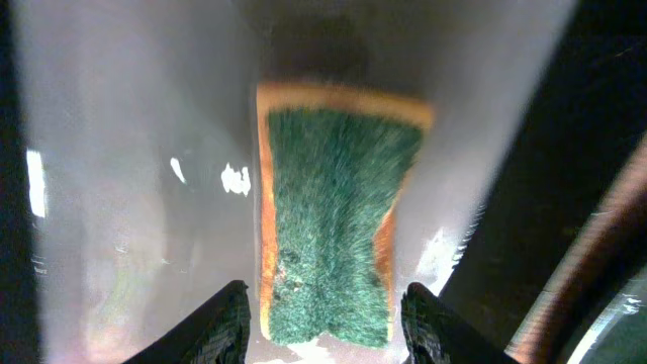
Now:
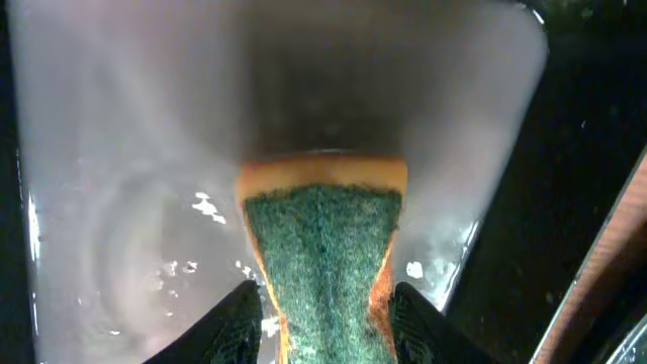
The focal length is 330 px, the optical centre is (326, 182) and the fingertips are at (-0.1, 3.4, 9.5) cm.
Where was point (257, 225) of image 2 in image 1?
[278, 140]
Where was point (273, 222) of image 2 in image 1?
[295, 140]
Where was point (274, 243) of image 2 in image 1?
[292, 163]
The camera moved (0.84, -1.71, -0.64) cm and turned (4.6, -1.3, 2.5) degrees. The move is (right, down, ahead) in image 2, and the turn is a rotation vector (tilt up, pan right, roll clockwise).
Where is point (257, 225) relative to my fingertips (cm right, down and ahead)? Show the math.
In image 1: (278, 140)
Lens distortion: small
With the camera's turn undone = (278, 140) rotated by (-4.6, 1.3, -2.5) degrees = (285, 169)
Parallax in y = 169 - 225 = -56 px
Pixels from centre = 169 - 182 = -13 px
Depth = (focal length * move down - pixels from centre * move ahead) / parallax = (330 * (-1.71) - (-13) * (-0.64)) / (-56) = (-564.3 - 8.32) / (-56) = -572.62 / (-56) = 10.2 cm
Right of the camera = (x - centre x) * depth / focal length = (257 - 326) * 10.2 / 330 = -2.1 cm
Down from the camera = (y - centre y) * depth / focal length = (225 - 182) * 10.2 / 330 = 1.3 cm
From the fingertips = (right, down, depth) - fingertips = (-2.1, 1.3, 10.2) - (-0.1, 3.4, 9.5) = (-2.0, -2.1, 0.7) cm
Would the fingertips close on that exact spot? maybe
